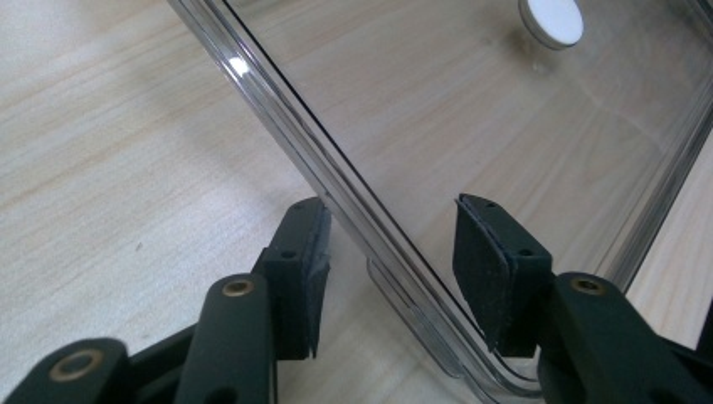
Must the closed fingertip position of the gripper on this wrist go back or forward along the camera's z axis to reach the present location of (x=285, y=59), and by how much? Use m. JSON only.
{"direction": "forward", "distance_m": 0.031}

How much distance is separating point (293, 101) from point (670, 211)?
184 millimetres

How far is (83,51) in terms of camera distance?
123mm

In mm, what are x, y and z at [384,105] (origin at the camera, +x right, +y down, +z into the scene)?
(11, -40, 150)

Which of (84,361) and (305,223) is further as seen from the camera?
(305,223)

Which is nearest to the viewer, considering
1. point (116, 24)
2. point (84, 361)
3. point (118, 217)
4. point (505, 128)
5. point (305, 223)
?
point (84, 361)

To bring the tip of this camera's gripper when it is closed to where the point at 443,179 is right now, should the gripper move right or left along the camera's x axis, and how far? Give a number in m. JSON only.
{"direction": "right", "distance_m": 0.024}

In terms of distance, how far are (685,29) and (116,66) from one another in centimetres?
33.6

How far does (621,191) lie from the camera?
0.171 meters

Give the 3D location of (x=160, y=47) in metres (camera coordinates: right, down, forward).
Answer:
(-0.071, -0.056, 0.131)

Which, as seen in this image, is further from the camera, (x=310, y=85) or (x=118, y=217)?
(x=310, y=85)

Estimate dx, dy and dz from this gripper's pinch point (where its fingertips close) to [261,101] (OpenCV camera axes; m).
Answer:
(-0.040, -0.039, 0.002)

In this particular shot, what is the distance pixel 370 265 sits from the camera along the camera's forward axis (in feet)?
0.337

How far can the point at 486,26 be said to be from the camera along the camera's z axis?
189mm

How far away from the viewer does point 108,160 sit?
0.112 m

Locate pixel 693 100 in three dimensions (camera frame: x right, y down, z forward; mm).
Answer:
(197, -60, 212)

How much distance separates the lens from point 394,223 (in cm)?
11.4

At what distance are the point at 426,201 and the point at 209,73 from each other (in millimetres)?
90

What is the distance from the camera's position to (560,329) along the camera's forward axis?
0.063m

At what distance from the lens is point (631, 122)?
0.189m

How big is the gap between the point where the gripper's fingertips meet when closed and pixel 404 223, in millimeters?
6

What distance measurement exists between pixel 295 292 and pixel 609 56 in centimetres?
22.8

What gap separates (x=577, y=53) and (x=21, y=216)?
9.88 inches

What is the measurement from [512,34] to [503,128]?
0.211 feet

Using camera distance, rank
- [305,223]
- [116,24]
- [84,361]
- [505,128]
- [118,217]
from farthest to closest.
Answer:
[505,128] → [116,24] → [118,217] → [305,223] → [84,361]

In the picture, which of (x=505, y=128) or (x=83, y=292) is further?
(x=505, y=128)

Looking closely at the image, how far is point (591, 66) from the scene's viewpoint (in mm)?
197
